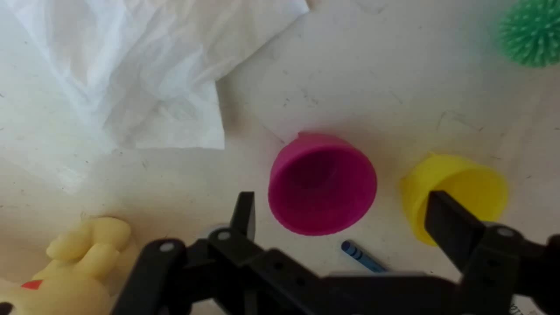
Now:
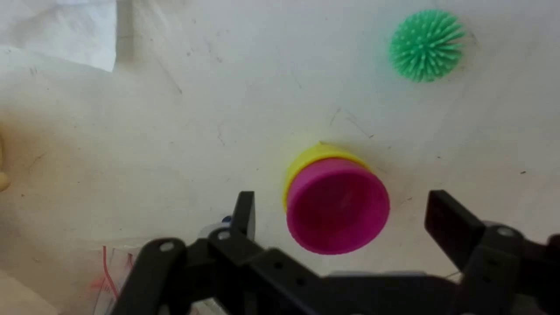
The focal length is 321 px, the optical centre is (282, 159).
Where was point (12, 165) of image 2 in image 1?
hidden
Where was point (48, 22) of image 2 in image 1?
[154, 119]
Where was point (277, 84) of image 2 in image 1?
[376, 107]
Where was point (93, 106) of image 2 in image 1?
[204, 179]
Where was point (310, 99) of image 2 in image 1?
[412, 111]
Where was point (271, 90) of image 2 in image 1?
[371, 114]
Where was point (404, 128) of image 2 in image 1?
[515, 111]
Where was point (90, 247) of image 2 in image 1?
hidden
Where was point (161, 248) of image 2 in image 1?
on the gripper
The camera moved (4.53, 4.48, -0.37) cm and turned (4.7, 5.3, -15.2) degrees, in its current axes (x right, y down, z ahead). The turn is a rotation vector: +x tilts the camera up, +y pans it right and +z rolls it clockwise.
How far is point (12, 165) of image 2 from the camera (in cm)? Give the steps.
In image 1: hidden, so can't triangulate
Depth ~ 20.7 cm
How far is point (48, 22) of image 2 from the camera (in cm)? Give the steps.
In image 1: (154, 119)
Lens distortion: small
With the camera's turn undone = (154, 119) rotated by (-4.7, -5.3, 15.2) degrees = (132, 107)
Parallax in y = 107 - 22 = 85 px
Pixels from centre = 107 - 159 = -52 px
Depth = (focal length * move down - pixels from centre * move ahead) / parallax = (321 * 4.48 - (-52) * (-0.37)) / 85 = (1438.08 - 19.24) / 85 = 1418.84 / 85 = 16.7 cm
